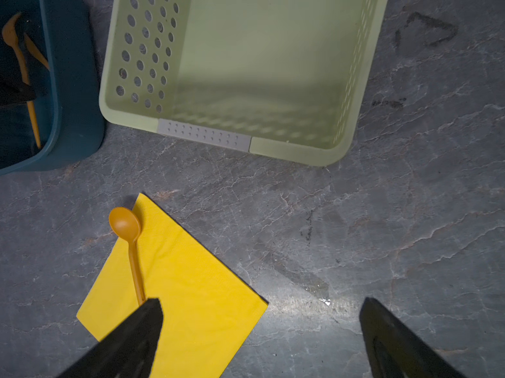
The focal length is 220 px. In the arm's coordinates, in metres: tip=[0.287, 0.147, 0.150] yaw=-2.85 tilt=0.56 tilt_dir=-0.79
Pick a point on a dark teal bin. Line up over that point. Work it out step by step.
Dark teal bin: at (55, 20)
Going straight down, the gripper lands at: (296, 240)
Error right in the picture: about -0.255 m
Error up in the picture: about 0.228 m
Picture right, in the arm's axes = (cos(yaw), sin(yaw)) = (cos(-2.85), sin(-2.85)) = (-0.958, -0.287)
Picture up, in the arm's axes = (-sin(yaw), cos(yaw)) = (0.287, -0.958)
Move = error right * picture right + error up * picture up = -0.255 * (-0.958, -0.287) + 0.228 * (0.287, -0.958) = (0.310, -0.145) m
Goal = tip + move = (0.287, 0.147) + (0.310, -0.145) = (0.597, 0.002) m
Distance to move = sqrt(0.310^2 + (-0.145)^2) = 0.342 m
Lined up before moving (within 0.02 m)? 0.342 >= 0.02, so no
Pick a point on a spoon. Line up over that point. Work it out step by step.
Spoon: at (124, 222)
Going straight down, the gripper lands at: (296, 240)
Error right in the picture: about -0.208 m
Error up in the picture: about 0.014 m
Picture right, in the arm's axes = (cos(yaw), sin(yaw)) = (cos(-2.85), sin(-2.85)) = (-0.958, -0.287)
Picture up, in the arm's axes = (-sin(yaw), cos(yaw)) = (0.287, -0.958)
Move = error right * picture right + error up * picture up = -0.208 * (-0.958, -0.287) + 0.014 * (0.287, -0.958) = (0.203, 0.046) m
Goal = tip + move = (0.287, 0.147) + (0.203, 0.046) = (0.490, 0.193) m
Distance to move = sqrt(0.203^2 + 0.046^2) = 0.208 m
Lined up before moving (within 0.02 m)? 0.208 >= 0.02, so no
